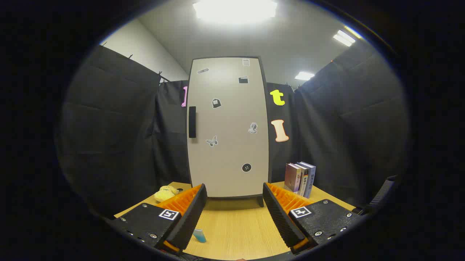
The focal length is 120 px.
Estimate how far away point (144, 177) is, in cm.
93.8
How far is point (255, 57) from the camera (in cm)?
50.3
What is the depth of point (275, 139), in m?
1.300
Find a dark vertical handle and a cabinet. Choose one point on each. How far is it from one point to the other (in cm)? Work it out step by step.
Dark vertical handle: at (192, 121), depth ≈ 48.9 cm
Cabinet: at (228, 126), depth ≈ 50.3 cm
Difference across the image ≈ 15.8 cm
Depth difference = 50.3 − 48.9 = 1.4 cm
Distance = √(difference across the image² + depth difference²) = √(15.8² + 1.4²) = 15.9 cm
